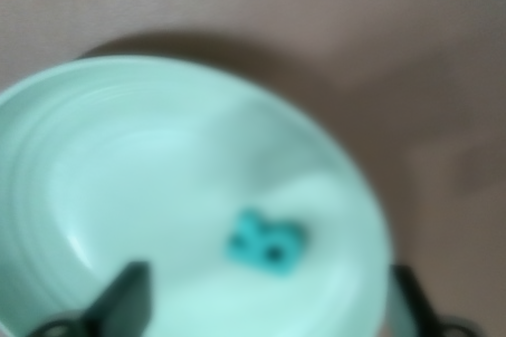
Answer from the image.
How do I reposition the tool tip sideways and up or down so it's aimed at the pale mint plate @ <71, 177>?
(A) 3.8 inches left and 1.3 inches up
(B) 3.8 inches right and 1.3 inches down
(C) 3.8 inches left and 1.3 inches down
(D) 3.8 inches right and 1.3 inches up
A
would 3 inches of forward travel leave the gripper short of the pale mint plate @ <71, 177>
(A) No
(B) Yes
A
